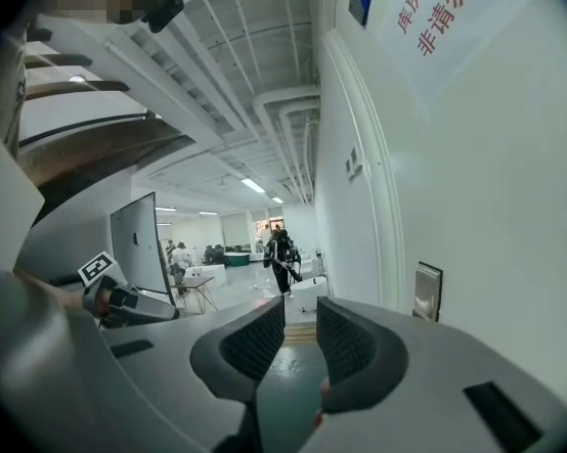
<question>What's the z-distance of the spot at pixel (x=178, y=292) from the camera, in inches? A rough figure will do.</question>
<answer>128</answer>
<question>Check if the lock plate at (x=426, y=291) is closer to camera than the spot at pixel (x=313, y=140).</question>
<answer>Yes.</answer>
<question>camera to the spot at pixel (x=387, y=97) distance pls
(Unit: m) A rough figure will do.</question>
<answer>0.23</answer>
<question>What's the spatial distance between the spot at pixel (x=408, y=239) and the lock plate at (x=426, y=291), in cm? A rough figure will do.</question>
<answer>12</answer>
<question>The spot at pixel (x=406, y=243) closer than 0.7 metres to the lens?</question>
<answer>Yes.</answer>
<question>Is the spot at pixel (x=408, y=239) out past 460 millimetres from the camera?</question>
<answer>No.</answer>
